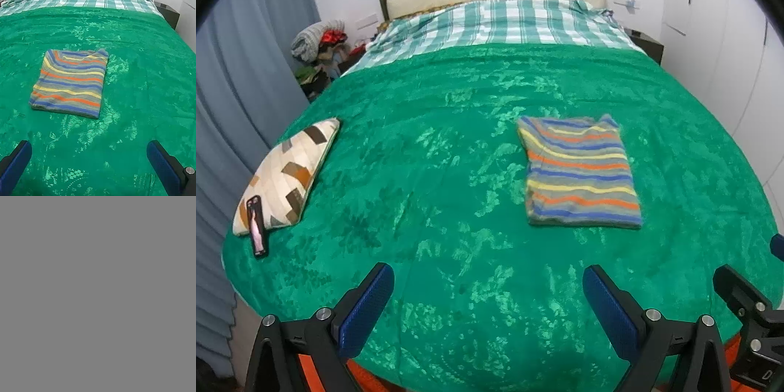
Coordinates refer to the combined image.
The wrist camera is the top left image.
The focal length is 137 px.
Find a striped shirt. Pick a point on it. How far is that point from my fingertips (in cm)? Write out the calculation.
Where the fingertips would meet: pixel (88, 139), depth ≈ 12.9 cm
Striped shirt: pixel (69, 82), depth ≈ 39.1 cm
Forward = object depth − fingertip depth = 39.1 − 12.9 = 26.2 cm
Right of the fingertips ≈ -5.2 cm
Down from the fingertips ≈ -9.3 cm
Straight-line distance = √(forward² + right² + down²) = √(26.2² + (-5.2)² + (-9.3)²) = 28.3 cm
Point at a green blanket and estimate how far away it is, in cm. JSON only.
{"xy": [152, 82], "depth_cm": 41.1}
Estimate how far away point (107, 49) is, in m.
0.51
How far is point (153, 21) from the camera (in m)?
0.74
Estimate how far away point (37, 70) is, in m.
0.45
